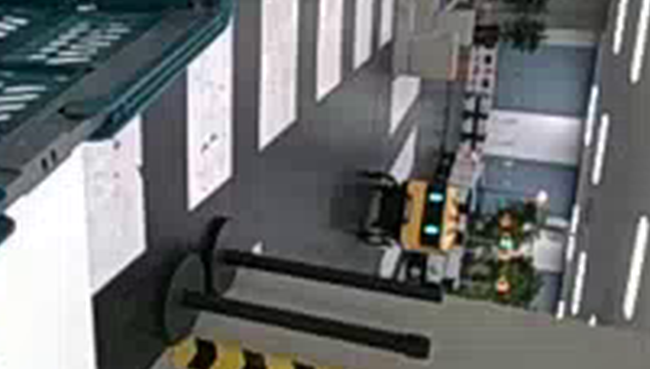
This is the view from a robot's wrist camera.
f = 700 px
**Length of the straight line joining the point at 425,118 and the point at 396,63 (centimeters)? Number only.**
303

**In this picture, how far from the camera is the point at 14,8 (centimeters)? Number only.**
37

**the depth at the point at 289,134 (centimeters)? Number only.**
364

